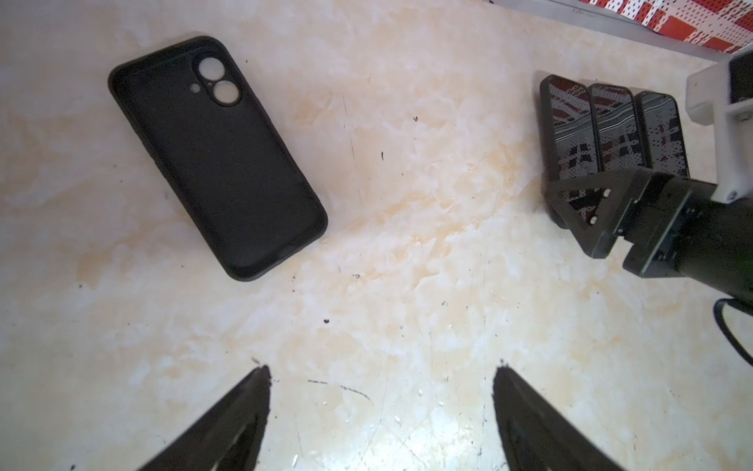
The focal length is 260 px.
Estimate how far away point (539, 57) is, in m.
0.296
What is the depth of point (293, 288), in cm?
18.8
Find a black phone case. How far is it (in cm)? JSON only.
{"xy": [215, 146], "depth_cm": 18.2}
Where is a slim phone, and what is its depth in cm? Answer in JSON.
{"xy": [571, 159], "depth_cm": 27.3}
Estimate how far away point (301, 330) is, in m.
0.186
